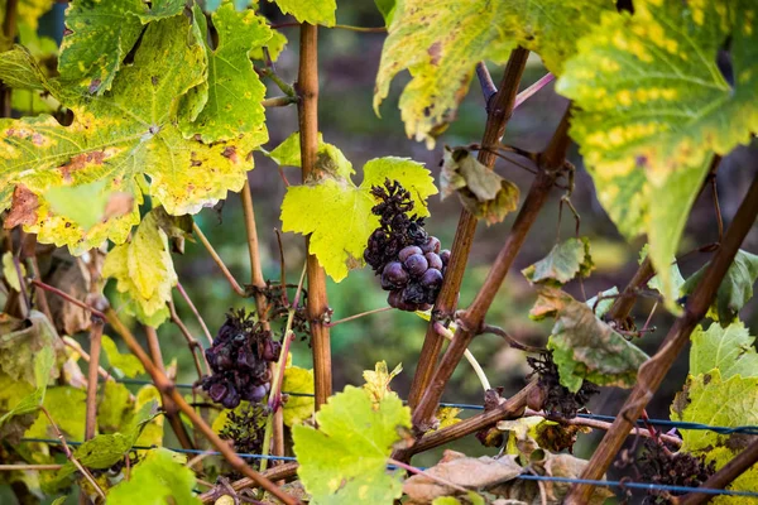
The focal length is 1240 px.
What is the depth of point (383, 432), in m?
0.728
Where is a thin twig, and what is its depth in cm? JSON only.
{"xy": [92, 378], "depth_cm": 98.1}
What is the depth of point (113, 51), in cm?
86.0
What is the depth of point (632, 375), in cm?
72.7
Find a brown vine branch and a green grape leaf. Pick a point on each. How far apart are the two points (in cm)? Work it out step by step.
Brown vine branch: pixel (307, 167), depth ≈ 88.4 cm
Green grape leaf: pixel (349, 211), depth ≈ 88.8 cm
Difference in the image plane ≈ 4.3 cm
Depth difference = 88.8 - 88.4 = 0.4 cm
Distance = sqrt(difference in the image plane^2 + depth difference^2) = sqrt(4.3^2 + 0.4^2) = 4.3 cm
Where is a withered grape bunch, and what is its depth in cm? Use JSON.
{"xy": [404, 251], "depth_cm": 82.3}
